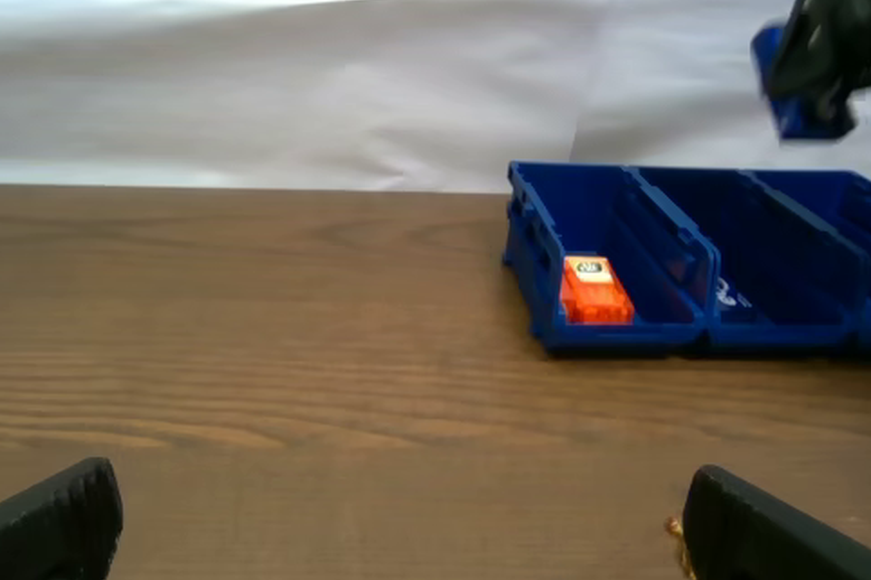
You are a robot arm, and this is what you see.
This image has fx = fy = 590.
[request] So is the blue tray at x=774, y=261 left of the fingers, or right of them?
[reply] right
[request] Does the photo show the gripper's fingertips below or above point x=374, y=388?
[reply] below
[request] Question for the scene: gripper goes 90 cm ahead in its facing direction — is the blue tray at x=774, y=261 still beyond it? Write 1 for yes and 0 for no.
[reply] 0
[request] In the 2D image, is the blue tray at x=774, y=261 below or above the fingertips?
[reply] above
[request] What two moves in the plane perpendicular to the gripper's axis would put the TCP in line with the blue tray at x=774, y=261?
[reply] right 26.6 cm and down 10.6 cm
